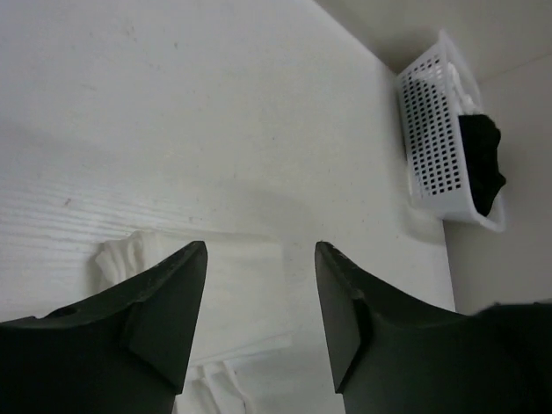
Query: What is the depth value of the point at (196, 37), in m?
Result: roughly 0.329 m
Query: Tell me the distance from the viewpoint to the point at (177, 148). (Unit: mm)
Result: roughly 289 mm
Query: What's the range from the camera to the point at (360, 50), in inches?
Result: roughly 23.6 in
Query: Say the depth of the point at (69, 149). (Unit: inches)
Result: roughly 8.9 in
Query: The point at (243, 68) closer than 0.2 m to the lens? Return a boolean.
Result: false
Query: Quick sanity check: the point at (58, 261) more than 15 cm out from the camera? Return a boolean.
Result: true
